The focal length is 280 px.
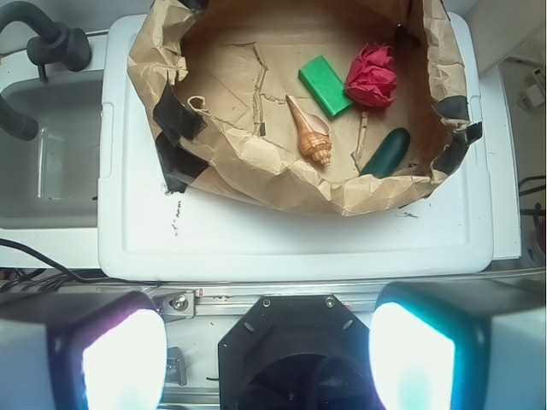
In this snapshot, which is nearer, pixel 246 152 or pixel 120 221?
pixel 246 152

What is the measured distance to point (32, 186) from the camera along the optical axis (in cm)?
30.3

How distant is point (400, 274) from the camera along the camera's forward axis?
27.4 centimetres

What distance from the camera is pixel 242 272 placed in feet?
0.905

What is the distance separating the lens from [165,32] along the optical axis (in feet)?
0.656

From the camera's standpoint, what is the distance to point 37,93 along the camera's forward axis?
0.310m

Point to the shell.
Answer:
(309, 131)

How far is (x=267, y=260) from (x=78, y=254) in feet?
0.671

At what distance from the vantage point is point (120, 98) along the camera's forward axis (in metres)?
0.290

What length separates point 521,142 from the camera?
0.944 ft

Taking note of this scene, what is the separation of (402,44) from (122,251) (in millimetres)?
351

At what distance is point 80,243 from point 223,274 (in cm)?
16.1

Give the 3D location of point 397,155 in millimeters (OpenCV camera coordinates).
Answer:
(132, -51, 267)

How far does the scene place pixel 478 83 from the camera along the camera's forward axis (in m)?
0.284

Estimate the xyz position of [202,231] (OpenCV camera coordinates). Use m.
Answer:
(-0.057, 0.022, 0.280)

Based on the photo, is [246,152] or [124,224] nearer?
[246,152]

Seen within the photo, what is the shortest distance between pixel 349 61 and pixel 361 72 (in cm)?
4.4
